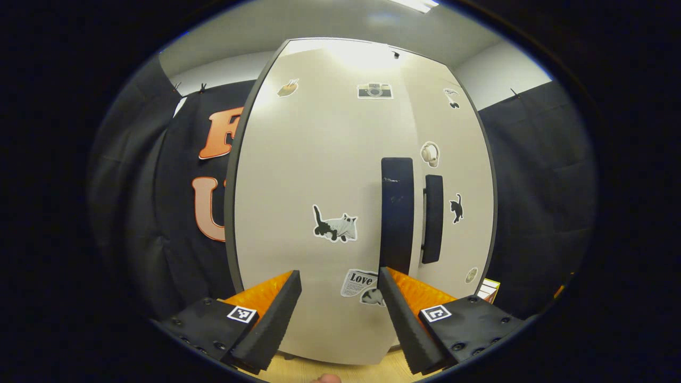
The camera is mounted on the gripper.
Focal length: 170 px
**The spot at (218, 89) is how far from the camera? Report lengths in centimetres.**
61.5

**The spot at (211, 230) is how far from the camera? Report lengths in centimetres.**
56.9

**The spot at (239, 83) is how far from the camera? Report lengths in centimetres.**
65.8

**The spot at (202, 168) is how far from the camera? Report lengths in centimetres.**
57.8

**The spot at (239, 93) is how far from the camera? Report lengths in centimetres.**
65.6

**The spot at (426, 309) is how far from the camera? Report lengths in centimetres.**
6.6

